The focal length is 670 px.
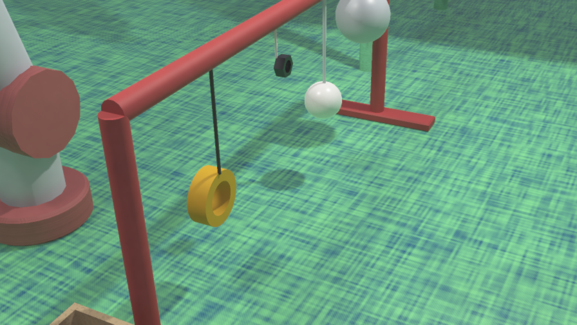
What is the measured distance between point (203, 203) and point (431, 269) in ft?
0.775

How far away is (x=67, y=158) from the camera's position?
0.868 metres

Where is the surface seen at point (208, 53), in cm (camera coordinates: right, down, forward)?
(-6.2, -8.4, 51.9)

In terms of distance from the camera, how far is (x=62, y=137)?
691 millimetres

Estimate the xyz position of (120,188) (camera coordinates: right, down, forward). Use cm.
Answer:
(-11.5, 1.8, 46.1)

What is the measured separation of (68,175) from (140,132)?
0.598ft

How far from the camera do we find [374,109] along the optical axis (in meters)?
0.939

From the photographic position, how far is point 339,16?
80.4cm

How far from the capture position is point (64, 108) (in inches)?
26.92

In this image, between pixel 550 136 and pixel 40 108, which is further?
pixel 550 136

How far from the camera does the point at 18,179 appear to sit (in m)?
0.689

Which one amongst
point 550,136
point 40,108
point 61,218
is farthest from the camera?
point 550,136

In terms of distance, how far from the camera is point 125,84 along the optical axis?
3.543 ft

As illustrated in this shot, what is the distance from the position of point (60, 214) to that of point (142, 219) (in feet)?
0.841

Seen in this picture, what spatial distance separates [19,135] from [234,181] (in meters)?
0.212

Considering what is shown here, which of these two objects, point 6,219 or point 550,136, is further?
point 550,136

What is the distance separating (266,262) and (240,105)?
380mm

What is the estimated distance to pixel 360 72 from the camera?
3.618ft

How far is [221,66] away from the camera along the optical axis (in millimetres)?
1139

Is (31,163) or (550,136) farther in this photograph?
(550,136)

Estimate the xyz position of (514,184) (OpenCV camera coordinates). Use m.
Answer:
(0.265, 0.026, 0.789)

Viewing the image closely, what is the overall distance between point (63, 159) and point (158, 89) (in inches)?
17.67

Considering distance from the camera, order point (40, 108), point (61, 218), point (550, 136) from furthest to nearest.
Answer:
point (550, 136)
point (61, 218)
point (40, 108)
